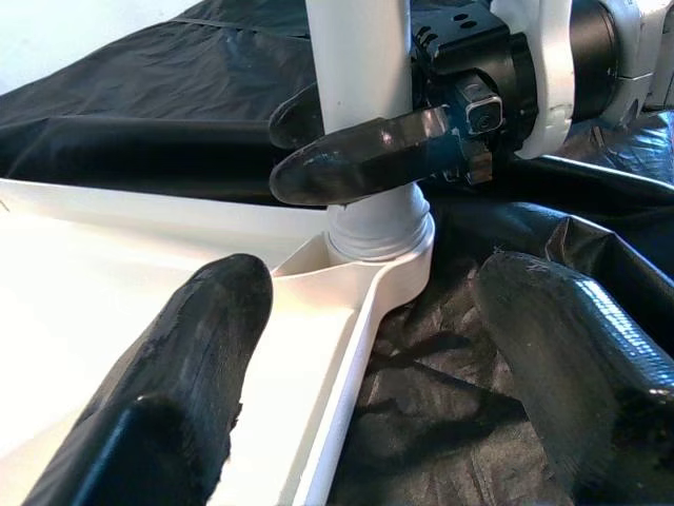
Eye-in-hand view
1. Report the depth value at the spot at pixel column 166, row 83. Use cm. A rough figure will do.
42
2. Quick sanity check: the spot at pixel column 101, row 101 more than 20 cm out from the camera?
yes
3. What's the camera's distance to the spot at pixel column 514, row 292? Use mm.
86
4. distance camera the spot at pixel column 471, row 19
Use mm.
158
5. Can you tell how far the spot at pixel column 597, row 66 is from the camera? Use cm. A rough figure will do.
15
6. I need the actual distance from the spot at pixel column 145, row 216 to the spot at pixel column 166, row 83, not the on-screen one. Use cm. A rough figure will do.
23
